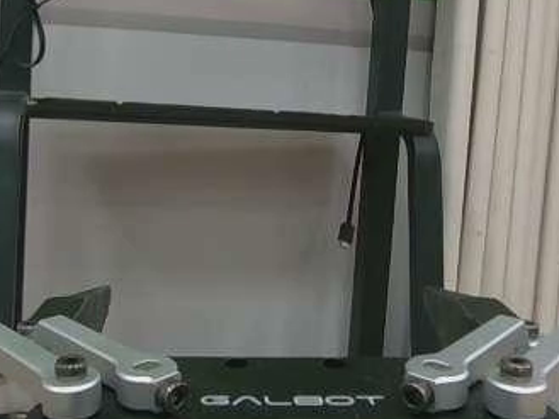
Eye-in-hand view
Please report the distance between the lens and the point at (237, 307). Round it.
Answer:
approximately 108 centimeters
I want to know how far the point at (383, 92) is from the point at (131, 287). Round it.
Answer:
approximately 48 centimeters
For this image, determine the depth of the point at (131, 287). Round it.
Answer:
approximately 103 centimeters
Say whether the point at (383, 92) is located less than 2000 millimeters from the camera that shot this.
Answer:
yes
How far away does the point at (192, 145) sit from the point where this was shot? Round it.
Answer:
approximately 101 centimeters
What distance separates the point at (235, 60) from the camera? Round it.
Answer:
approximately 100 centimeters
